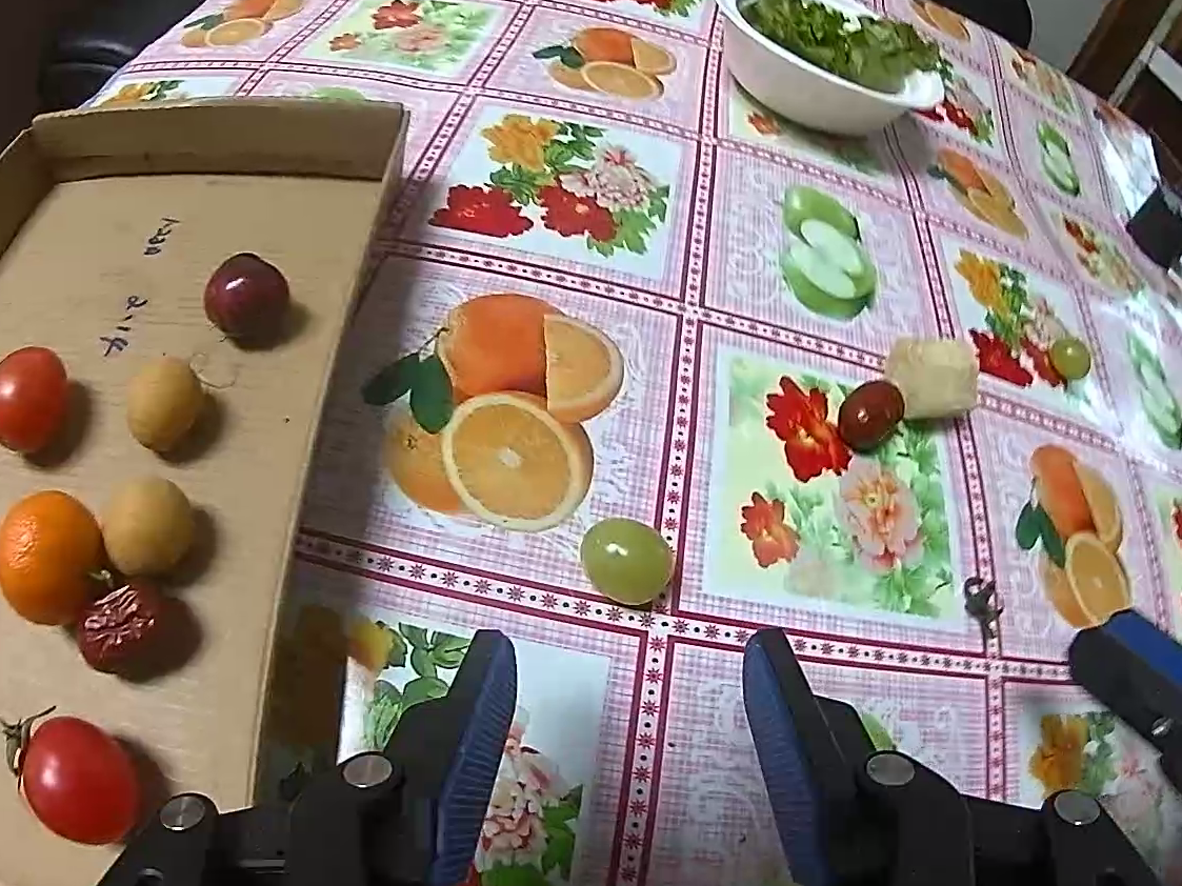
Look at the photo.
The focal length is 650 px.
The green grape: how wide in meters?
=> It's about 0.026 meters across.
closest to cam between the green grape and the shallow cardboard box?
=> The green grape sits closer.
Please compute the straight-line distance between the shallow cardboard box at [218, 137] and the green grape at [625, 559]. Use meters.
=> I'd say 0.241 meters.
